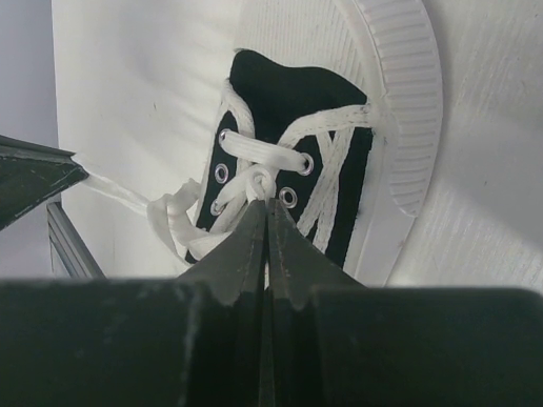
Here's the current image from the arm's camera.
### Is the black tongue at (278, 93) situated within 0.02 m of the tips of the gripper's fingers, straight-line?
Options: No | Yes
No

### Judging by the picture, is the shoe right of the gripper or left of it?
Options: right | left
right

